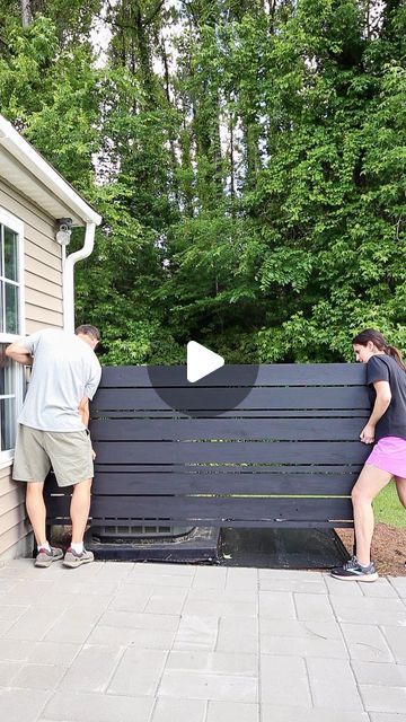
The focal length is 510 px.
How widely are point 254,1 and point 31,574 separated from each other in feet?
37.6

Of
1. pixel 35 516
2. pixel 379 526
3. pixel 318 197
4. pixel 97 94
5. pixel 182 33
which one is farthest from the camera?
pixel 182 33

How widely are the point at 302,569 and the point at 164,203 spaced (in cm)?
877

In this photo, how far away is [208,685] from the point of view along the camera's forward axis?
1882 mm

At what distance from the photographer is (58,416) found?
307cm

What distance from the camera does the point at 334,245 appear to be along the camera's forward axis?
7789 mm

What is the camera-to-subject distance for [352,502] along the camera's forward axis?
3.14m

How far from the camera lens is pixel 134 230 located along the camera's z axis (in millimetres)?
9266

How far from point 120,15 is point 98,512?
542 inches

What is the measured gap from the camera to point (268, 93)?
831 centimetres

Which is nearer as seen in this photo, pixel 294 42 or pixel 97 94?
pixel 294 42

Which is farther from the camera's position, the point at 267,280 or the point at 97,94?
the point at 97,94

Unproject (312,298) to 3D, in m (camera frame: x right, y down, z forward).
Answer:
(1.80, -1.02, 8.31)

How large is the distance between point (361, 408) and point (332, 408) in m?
0.18

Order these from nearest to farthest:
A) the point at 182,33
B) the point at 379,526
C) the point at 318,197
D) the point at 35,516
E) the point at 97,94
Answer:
1. the point at 35,516
2. the point at 379,526
3. the point at 318,197
4. the point at 97,94
5. the point at 182,33

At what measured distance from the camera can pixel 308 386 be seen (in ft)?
10.8

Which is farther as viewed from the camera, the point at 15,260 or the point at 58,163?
the point at 58,163

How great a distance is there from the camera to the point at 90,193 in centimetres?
848

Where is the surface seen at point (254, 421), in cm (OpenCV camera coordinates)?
(33, 39, 329)

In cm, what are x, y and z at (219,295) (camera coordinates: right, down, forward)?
(29, -117, 898)

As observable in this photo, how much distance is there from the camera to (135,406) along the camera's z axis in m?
3.36

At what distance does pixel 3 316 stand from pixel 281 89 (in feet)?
22.1

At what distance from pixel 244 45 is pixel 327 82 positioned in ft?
5.73
